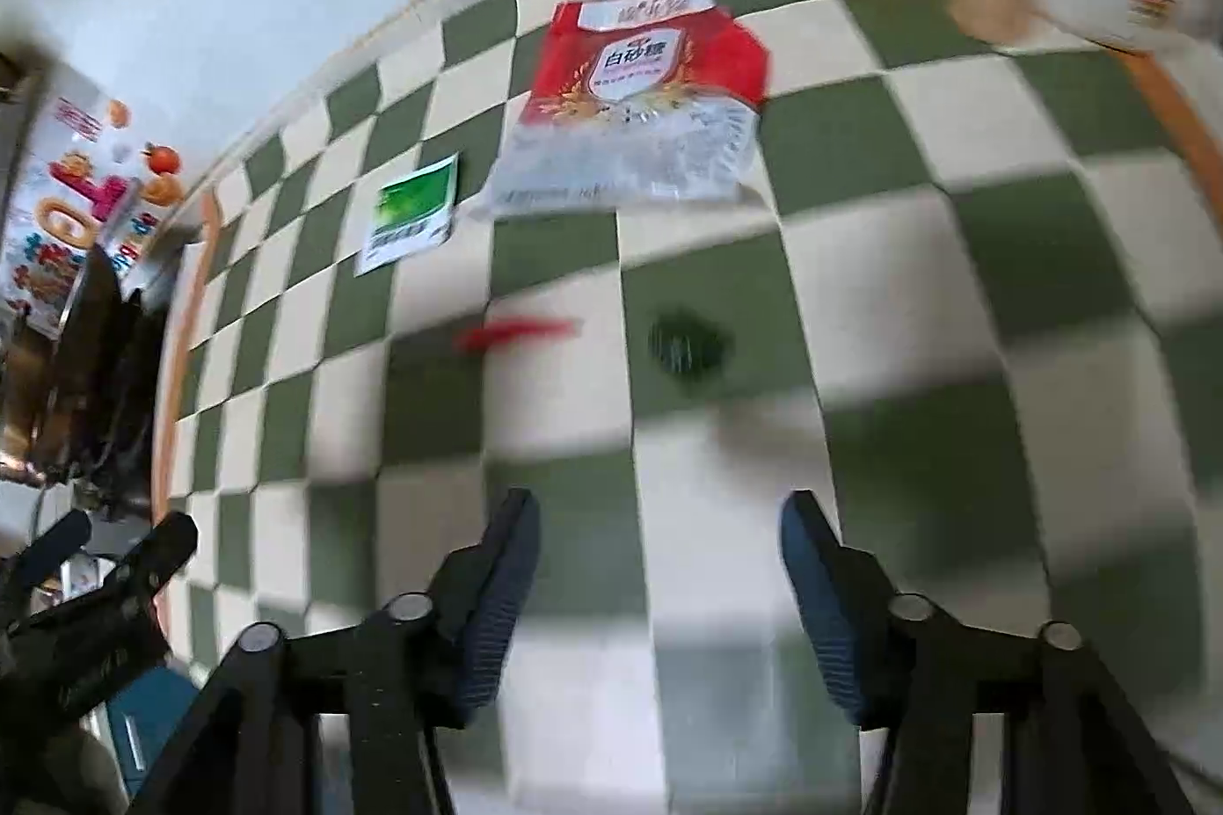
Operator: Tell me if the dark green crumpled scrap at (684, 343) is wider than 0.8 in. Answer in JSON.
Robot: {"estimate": true}
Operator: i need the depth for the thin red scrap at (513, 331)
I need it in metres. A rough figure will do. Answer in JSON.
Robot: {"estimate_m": 0.25}
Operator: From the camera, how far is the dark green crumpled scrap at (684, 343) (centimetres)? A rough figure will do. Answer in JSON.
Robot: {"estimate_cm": 22}
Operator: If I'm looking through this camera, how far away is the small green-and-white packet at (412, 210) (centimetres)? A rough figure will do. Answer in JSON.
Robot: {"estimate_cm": 31}
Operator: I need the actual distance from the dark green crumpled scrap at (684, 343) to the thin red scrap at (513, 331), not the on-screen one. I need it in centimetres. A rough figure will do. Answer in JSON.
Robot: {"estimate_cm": 9}
